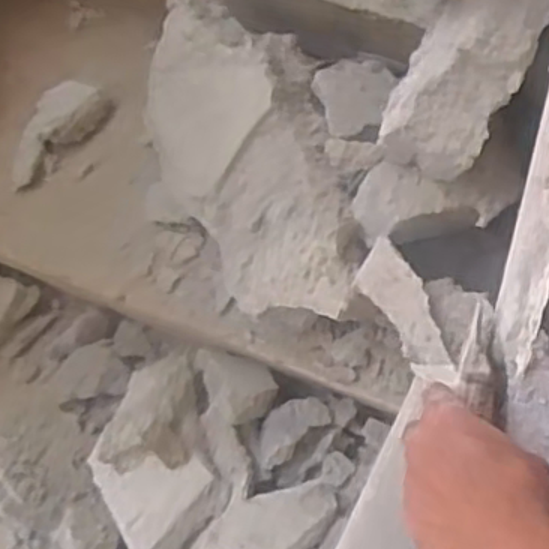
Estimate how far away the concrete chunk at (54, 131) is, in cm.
98.4
